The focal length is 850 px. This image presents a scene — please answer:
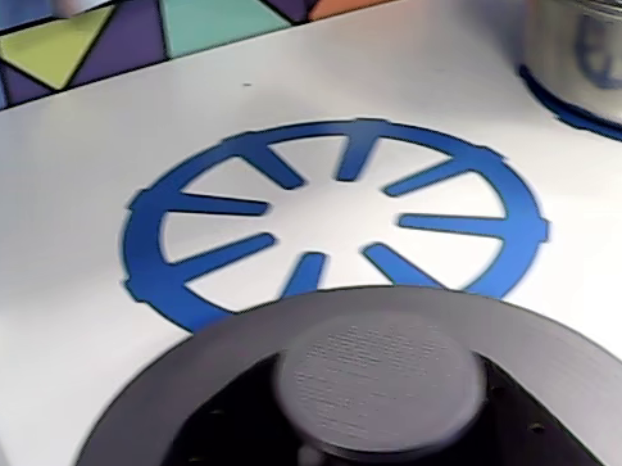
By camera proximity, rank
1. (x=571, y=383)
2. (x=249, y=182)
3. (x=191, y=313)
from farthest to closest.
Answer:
(x=249, y=182) > (x=191, y=313) > (x=571, y=383)

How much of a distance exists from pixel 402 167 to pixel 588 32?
0.201 ft

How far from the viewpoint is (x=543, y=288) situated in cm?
17.0

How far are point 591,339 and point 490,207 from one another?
0.05m

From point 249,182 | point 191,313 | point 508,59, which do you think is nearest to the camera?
point 191,313

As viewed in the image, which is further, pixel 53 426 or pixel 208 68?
pixel 208 68

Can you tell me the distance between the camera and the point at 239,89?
0.27 m

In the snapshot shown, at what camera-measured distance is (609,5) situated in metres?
0.20

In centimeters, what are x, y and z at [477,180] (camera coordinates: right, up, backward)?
(4.2, 1.3, -20.9)

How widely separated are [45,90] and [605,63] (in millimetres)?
176

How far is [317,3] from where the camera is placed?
1.034 feet

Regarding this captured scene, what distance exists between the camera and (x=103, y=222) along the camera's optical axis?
0.20m

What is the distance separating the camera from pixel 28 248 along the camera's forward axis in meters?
0.20

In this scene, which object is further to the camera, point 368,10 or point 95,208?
point 368,10

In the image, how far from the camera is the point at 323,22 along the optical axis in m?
0.32

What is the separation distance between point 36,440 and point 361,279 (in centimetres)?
7.1

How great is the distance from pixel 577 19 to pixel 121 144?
131 millimetres

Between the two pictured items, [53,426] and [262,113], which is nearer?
[53,426]

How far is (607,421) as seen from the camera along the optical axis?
13.0cm

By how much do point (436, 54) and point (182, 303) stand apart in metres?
0.15

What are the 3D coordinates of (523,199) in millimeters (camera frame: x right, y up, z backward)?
(51, 8, -200)

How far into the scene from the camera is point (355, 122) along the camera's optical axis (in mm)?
242

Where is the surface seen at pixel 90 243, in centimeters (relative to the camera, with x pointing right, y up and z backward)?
(-5.1, -0.2, -19.6)
